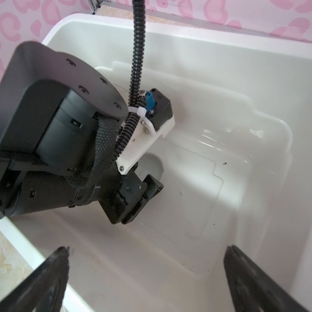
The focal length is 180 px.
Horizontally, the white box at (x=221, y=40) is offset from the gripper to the right.
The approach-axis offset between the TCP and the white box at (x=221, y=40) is 117 mm.
